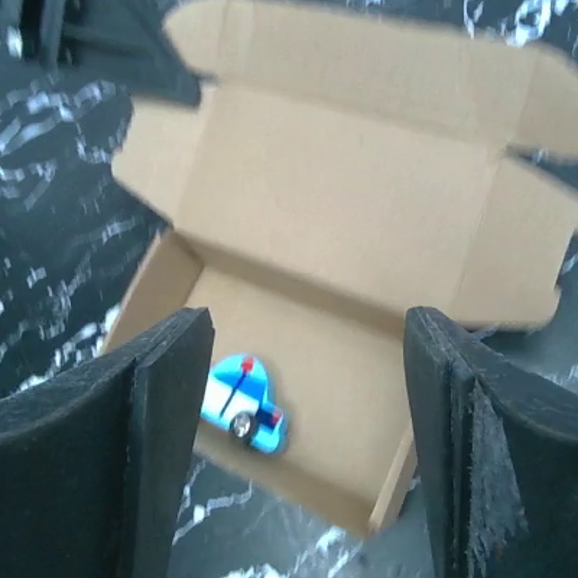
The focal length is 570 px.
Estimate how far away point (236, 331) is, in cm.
35.8
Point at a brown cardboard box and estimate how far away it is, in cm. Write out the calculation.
Location: (341, 188)
Edges: (252, 477), (406, 22)
Apparent size = √((406 - 252)² + (477 - 22)²) = 480 px
Real size ≈ 24.2 cm
Depth = focal length · real size / apparent size = 570 · 24.2 / 480 = 28.7 cm
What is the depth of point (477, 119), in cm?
27.4
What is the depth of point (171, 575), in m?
0.32
